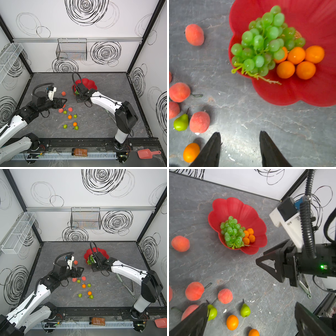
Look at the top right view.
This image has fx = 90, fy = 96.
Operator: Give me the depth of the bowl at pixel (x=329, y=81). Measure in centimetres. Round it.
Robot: Approximately 18 cm.
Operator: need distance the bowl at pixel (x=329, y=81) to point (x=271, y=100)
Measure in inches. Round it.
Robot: approx 4 in
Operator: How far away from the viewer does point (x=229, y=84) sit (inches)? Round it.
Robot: Depth: 9 in.
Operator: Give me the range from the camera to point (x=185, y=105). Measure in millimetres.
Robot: I'd say 215 mm.
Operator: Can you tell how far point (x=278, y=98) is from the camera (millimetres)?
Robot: About 172 mm.
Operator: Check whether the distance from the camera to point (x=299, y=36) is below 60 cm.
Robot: Yes
